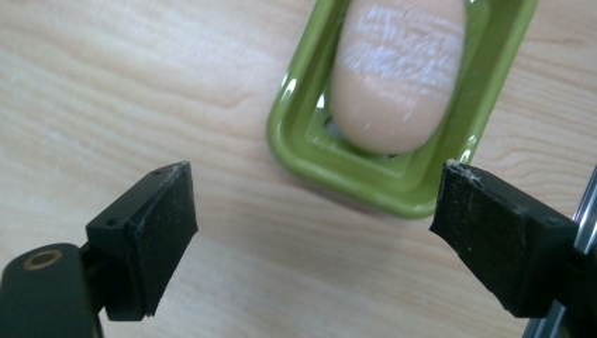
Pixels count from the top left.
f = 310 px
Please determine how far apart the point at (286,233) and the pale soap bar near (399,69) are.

4.1 inches.

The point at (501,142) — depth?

6.9 inches.

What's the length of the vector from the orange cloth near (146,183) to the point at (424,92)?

I can't answer that: there isn't an orange cloth in the photo.

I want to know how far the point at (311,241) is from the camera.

7.0 inches.

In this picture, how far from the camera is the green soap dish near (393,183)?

6.2 inches.

